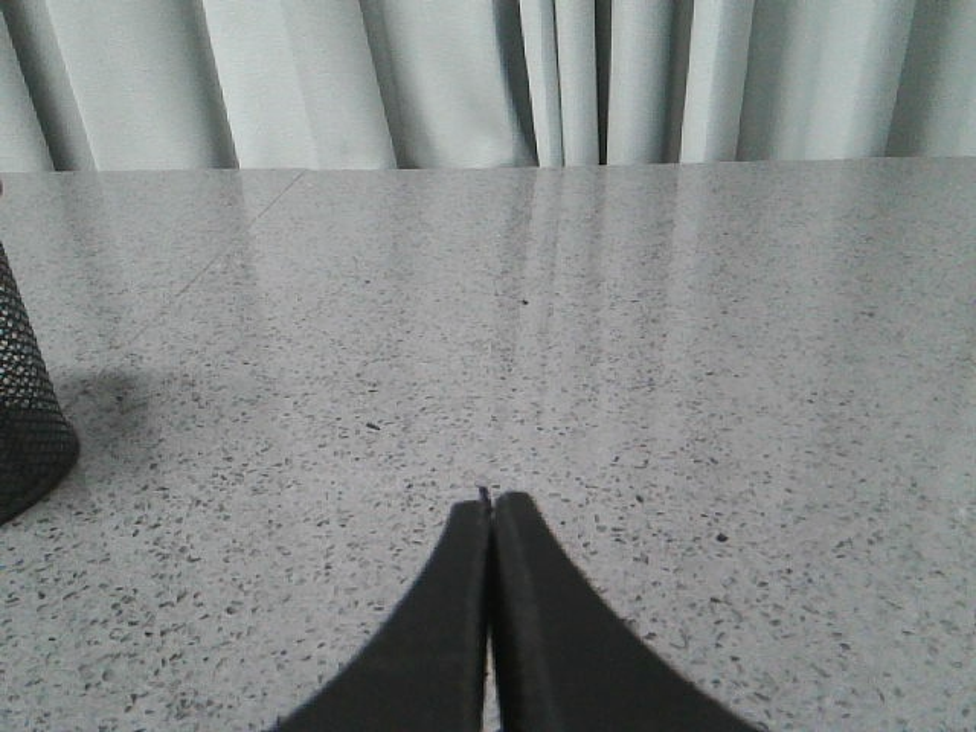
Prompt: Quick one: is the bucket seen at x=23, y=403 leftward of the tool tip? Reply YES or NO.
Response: YES

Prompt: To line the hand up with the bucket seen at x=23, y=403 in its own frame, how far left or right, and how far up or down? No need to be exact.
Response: 15 cm to the left, 3 cm down

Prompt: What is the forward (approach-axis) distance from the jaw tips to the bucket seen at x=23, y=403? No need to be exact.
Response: 12 cm

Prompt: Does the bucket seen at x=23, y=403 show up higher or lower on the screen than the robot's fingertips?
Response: higher

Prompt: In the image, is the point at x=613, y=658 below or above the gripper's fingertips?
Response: below

